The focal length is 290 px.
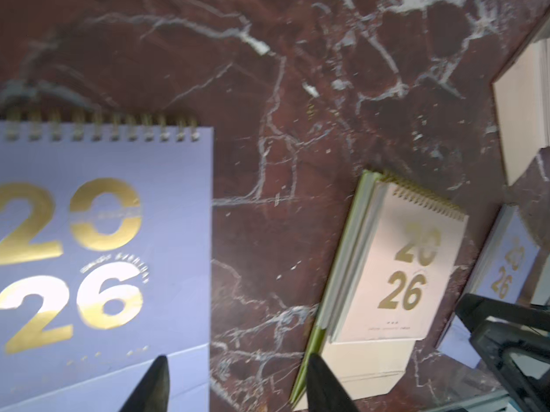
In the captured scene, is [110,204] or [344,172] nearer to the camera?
[110,204]

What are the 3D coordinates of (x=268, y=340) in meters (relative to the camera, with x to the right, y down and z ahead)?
(-0.007, 0.106, 0.251)

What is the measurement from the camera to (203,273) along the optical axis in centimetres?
18.8

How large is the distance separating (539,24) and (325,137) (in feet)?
1.164

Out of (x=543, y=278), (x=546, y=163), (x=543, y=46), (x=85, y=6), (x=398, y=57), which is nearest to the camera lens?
(x=85, y=6)

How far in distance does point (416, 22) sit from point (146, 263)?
0.947 feet

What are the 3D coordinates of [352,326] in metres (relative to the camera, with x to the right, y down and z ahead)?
(0.065, 0.098, 0.268)

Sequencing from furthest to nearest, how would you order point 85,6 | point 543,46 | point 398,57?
point 543,46, point 398,57, point 85,6

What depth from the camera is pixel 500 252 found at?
451 mm

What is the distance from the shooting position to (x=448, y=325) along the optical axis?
1.435ft

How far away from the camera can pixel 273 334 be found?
0.253 metres

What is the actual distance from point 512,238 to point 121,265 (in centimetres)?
52.0

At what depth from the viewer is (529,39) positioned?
38.9 centimetres

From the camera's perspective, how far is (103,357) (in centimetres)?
16.2

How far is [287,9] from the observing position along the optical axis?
0.643 ft

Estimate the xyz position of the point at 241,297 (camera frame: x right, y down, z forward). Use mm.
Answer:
(-27, 65, 225)

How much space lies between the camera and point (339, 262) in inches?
10.61

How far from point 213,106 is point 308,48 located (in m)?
0.084

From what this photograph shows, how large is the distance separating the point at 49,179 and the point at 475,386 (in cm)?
68.1

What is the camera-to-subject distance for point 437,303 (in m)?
0.346

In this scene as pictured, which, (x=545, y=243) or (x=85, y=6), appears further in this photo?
(x=545, y=243)

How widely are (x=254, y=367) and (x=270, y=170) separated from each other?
0.508 ft

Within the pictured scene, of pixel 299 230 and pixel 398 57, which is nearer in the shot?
pixel 299 230
